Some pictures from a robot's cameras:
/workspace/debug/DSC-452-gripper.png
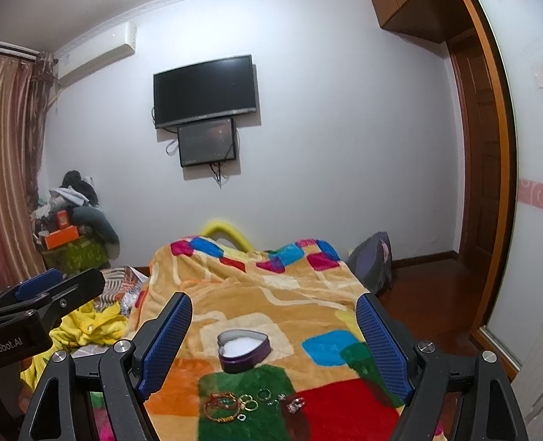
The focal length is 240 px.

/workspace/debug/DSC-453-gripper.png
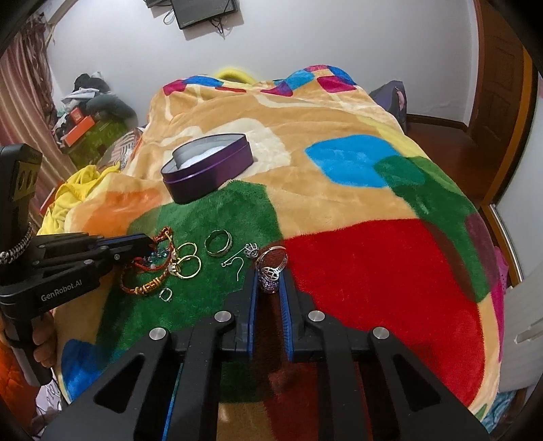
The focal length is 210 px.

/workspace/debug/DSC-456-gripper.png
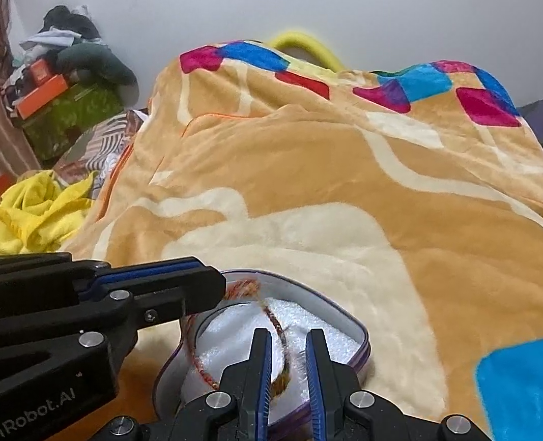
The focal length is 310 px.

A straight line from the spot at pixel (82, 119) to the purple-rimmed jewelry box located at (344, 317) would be 169 centimetres long.
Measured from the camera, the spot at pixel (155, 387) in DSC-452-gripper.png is 7 centimetres away.
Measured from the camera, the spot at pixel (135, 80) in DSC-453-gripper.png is 114 centimetres away.
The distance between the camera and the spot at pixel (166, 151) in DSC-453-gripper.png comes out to 30 centimetres.
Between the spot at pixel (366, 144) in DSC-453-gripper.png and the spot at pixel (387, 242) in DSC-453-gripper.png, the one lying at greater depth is the spot at pixel (366, 144) in DSC-453-gripper.png.
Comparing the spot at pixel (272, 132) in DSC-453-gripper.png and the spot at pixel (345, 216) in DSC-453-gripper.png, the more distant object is the spot at pixel (272, 132) in DSC-453-gripper.png.
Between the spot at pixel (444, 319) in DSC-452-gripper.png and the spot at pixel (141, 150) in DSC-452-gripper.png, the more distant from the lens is the spot at pixel (141, 150) in DSC-452-gripper.png.
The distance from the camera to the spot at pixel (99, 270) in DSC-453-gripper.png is 11 centimetres.
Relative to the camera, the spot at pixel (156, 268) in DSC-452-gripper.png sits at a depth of 87 centimetres.
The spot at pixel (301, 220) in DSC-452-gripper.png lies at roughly 173 centimetres from the camera.
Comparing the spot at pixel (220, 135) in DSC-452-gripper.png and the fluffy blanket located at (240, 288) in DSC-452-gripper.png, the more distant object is the spot at pixel (220, 135) in DSC-452-gripper.png.
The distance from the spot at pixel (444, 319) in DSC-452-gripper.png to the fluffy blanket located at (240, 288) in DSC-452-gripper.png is 132 centimetres.
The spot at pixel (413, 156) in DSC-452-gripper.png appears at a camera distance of 164 centimetres.
